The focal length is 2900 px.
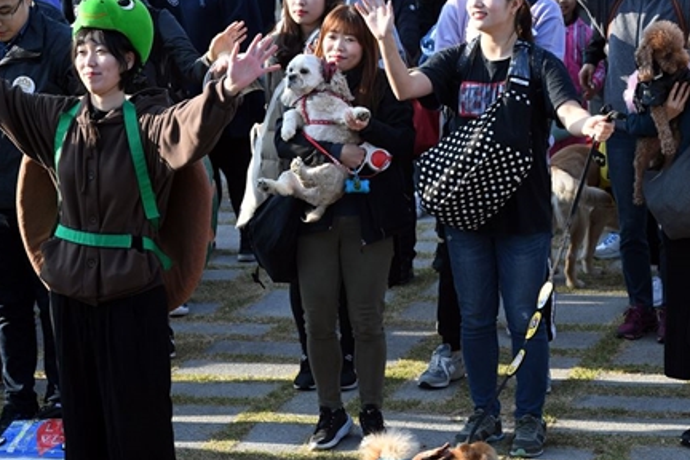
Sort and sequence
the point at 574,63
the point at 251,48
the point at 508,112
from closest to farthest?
the point at 251,48, the point at 508,112, the point at 574,63

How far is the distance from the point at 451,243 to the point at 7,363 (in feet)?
7.66

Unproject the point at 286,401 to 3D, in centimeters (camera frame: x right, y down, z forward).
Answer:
(-28, 84, 1413)

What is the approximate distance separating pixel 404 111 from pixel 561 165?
179 inches

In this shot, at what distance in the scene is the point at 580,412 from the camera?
13.3 m

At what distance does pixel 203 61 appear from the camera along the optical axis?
1355 cm

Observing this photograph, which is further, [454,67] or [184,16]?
[184,16]

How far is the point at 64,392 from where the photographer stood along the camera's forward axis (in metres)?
10.9

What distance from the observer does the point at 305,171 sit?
12.3 meters

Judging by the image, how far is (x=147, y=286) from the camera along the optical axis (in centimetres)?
1049

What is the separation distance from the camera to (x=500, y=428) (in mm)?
12751

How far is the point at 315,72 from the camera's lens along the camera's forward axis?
12255 millimetres

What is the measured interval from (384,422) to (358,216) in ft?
3.82

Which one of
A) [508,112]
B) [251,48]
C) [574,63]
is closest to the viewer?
[251,48]

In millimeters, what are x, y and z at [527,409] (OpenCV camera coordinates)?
(785, 771, 12445)

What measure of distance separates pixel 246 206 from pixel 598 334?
337 centimetres

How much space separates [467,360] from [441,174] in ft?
3.08

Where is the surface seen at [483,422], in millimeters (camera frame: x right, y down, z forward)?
(592, 825, 12439)

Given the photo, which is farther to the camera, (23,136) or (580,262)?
(580,262)

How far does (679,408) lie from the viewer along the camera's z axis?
43.6ft

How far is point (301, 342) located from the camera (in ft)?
47.6

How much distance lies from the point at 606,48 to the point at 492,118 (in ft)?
11.2
